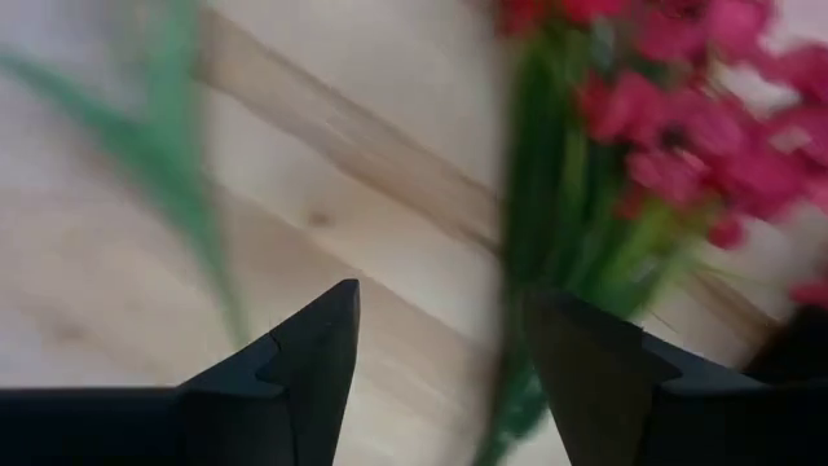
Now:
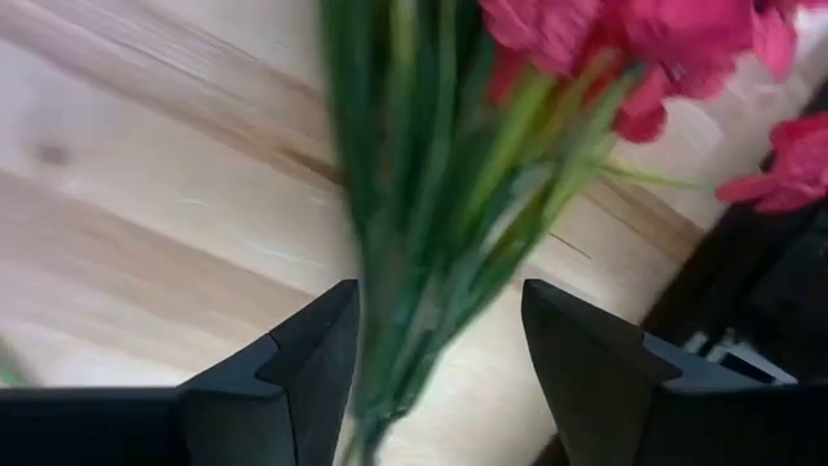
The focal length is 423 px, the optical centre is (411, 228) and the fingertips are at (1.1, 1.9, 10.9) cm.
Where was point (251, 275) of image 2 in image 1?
[430, 318]
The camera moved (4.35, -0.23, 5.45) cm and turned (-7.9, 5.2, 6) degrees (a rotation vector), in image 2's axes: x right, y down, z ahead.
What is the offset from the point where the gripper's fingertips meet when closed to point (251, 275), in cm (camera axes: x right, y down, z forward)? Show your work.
In image 1: (430, 318)
Lens distortion: small
Without the rotation = (430, 318) rotated by (7.9, -5.2, -6) degrees = (398, 258)
Parallax in x = 398 − 251 = 147 px
Pixels from centre = 398 − 411 = -13 px
Depth = (focal length × move right − pixels from centre × move ahead) ÷ parallax = (423 × 4.35 − (-13) × 5.45) ÷ 147 = (1840.05 − (-70.85)) ÷ 147 = 1910.9 ÷ 147 = 13.0 cm
Right of the camera = (x − centre x) × depth ÷ focal length = (251 − 411) × 13.0 ÷ 423 = -4.9 cm
Down from the camera = (y − centre y) × depth ÷ focal length = (275 − 228) × 13.0 ÷ 423 = 1.4 cm
Offset = (right, down, depth) − fingertips = (-4.9, 1.4, 13.0) − (1.1, 1.9, 10.9) = (-6.0, -0.5, 2.1) cm
Between the fingers? no
